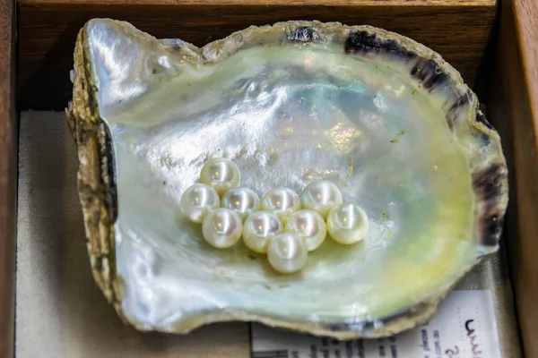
Q1. Depth estimate for the oyster shell, please.
A1. As far as I can tell, the oyster shell is 8.2 in from the camera.

Q2. Give me the longest visible dimension of the oyster shell.
A2. Tip to tip, the oyster shell measures about 3.4 in.

Q3. How distant is the cluster of pearls near (271, 217) from the round pearl near (308, 227)?
A3. The round pearl near (308, 227) and the cluster of pearls near (271, 217) are 0.3 in apart.

